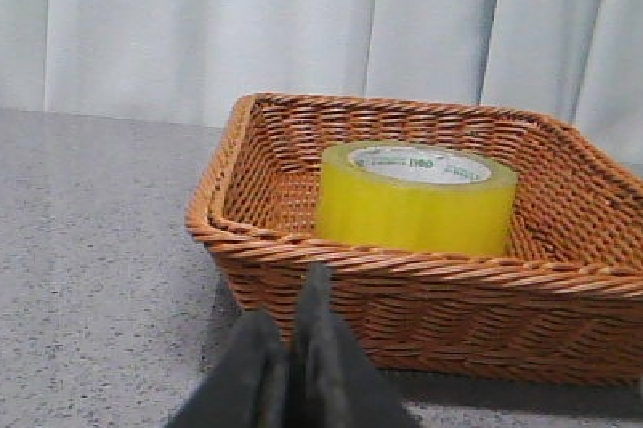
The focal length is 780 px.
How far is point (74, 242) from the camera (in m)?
0.464
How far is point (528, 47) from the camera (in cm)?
76.2
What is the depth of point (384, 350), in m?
0.335
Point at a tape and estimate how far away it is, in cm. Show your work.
Location: (388, 193)
Opposite edges: (321, 187), (512, 207)
Apparent size = √((512 - 321)² + (207 - 187)²) = 192 px
Real size ≈ 10.4 cm
Distance from the camera = focal length · real size / apparent size = 780 · 10.4 / 192 = 42.2 cm
